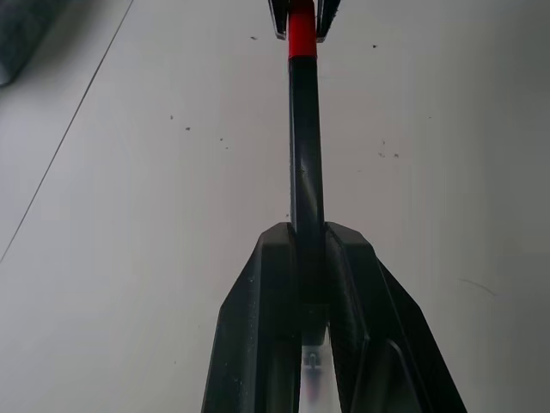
point 298,149 camera distance:
9.3 centimeters.
depth of point 64,26:
30.1 centimeters.
point 179,123 distance from point 20,46:
19.0 centimeters.
